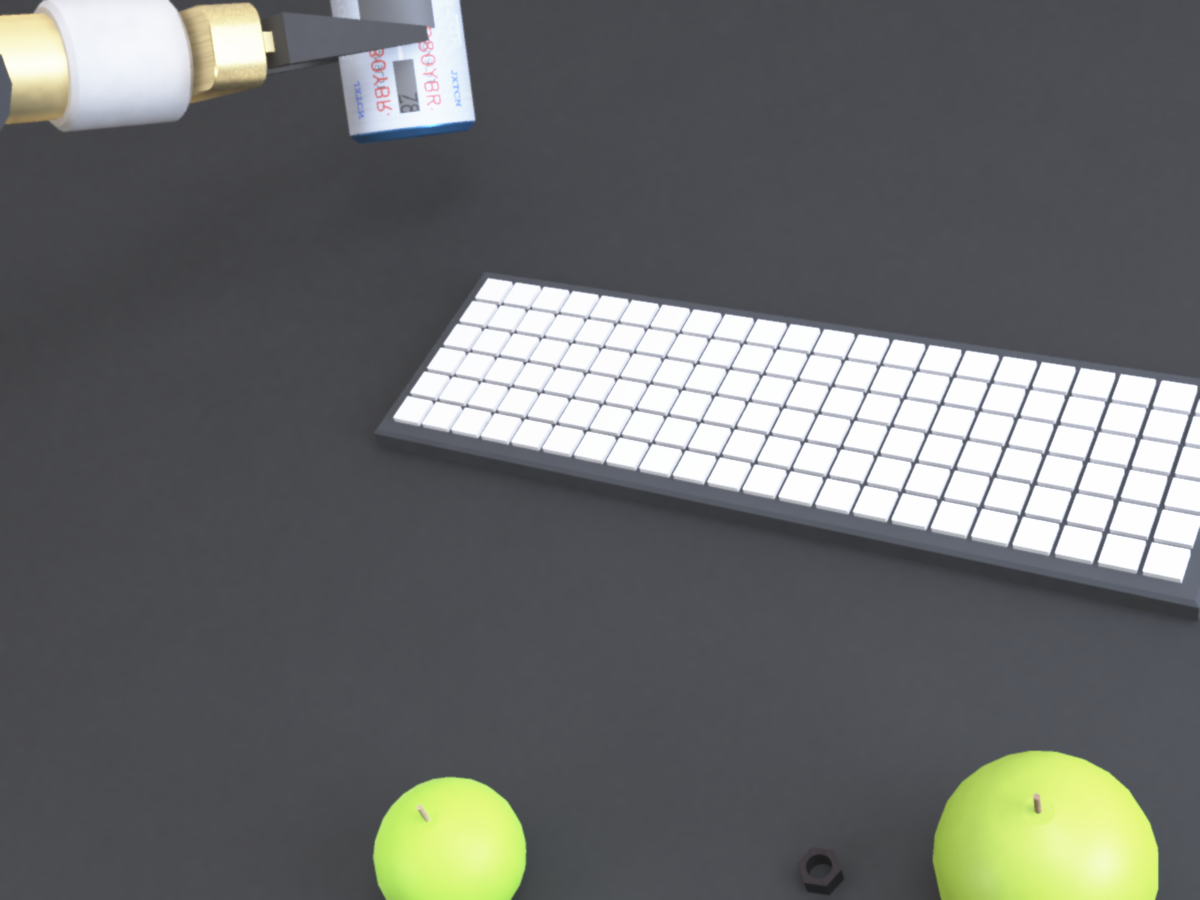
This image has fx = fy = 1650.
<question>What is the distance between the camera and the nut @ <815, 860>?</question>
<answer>67.5 centimetres</answer>
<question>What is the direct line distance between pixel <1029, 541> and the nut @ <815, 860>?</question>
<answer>17.5 centimetres</answer>
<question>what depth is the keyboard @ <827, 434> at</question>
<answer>81.0 centimetres</answer>
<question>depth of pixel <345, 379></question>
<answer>95.5 centimetres</answer>
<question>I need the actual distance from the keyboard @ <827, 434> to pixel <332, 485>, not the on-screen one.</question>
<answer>27.3 centimetres</answer>
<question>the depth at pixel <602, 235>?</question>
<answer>98.3 centimetres</answer>
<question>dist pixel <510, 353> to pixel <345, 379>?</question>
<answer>10.9 centimetres</answer>
